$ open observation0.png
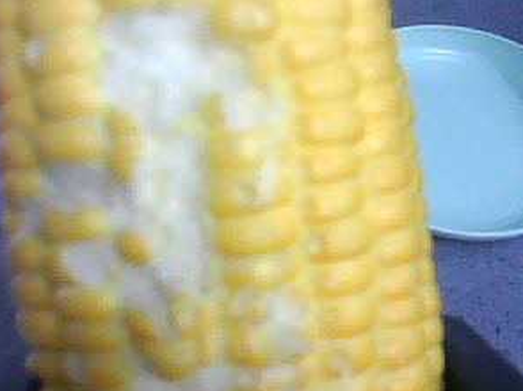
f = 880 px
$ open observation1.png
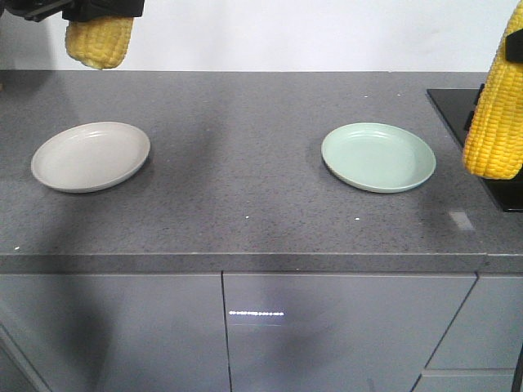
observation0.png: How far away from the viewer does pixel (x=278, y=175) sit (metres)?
0.087 m or so.

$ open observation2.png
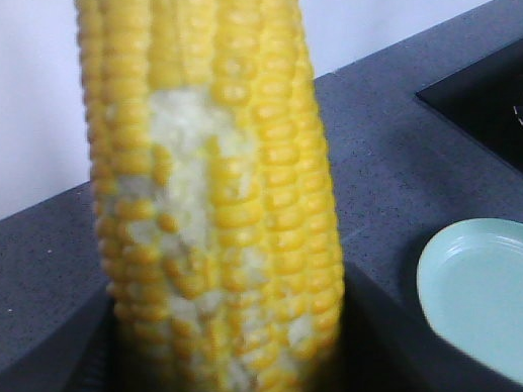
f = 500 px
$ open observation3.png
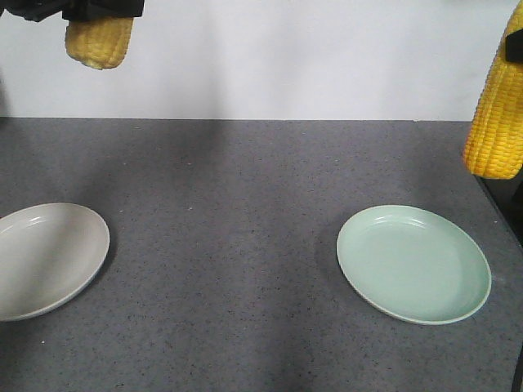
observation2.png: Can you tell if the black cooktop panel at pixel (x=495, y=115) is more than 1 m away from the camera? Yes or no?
No

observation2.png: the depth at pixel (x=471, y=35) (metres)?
Maybe 0.832 m.

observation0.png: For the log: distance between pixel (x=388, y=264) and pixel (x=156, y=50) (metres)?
Looks like 0.034 m.

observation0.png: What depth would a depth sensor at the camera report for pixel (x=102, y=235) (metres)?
Depth: 0.087 m.

